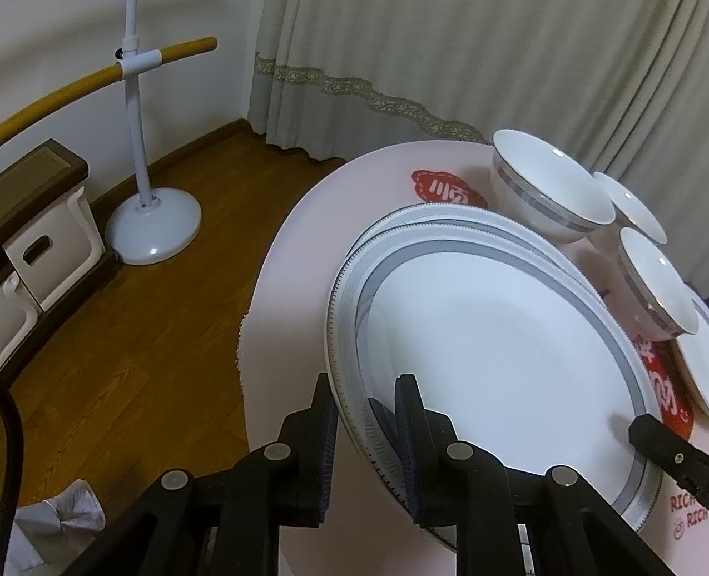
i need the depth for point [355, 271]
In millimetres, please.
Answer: Roughly 163 mm
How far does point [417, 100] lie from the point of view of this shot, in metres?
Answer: Roughly 1.110 m
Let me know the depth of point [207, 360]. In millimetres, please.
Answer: Roughly 901 mm
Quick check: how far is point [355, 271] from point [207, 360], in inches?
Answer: Roughly 34.3 in
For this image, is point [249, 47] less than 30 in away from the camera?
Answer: Nope
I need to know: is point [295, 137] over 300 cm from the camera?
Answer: Nope
